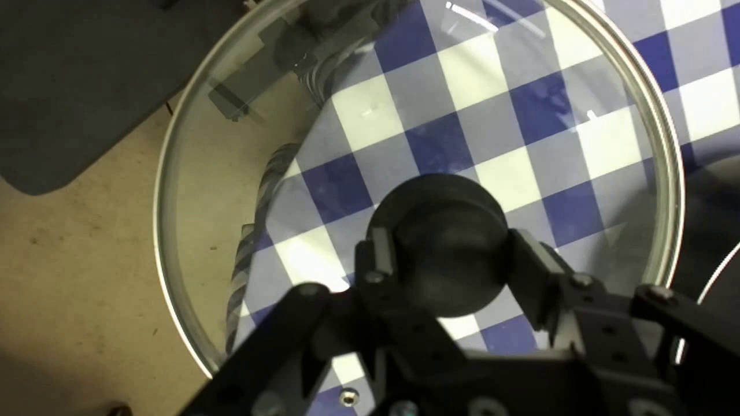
Find the distance between point (292,338) and the camera. Give it in cm. Return JSON.
Answer: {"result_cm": 9.8}
Find the distance between point (257,288) and the camera. Give it in cm. Return JSON.
Answer: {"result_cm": 32.4}
Find the distance between point (103,315) and the camera. Give it in cm. Return JSON.
Answer: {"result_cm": 104.3}
Find the distance between point (270,372) and the camera. Give it in cm. Return JSON.
Answer: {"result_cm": 8.8}
Find the distance between point (293,316) and the camera. Give it in cm. Return JSON.
Answer: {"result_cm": 10.7}
